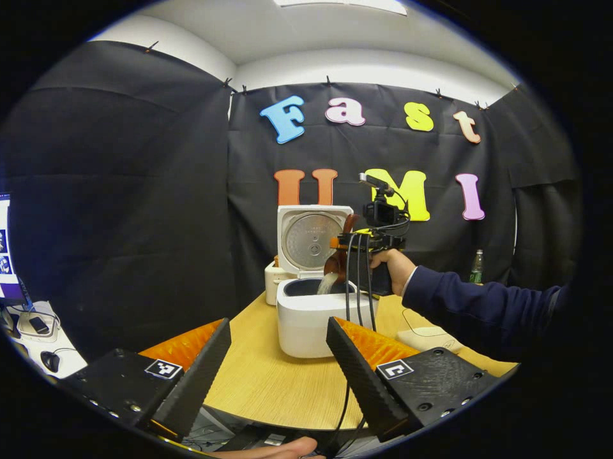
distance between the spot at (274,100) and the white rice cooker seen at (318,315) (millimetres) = 1337
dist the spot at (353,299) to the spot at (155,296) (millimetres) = 775
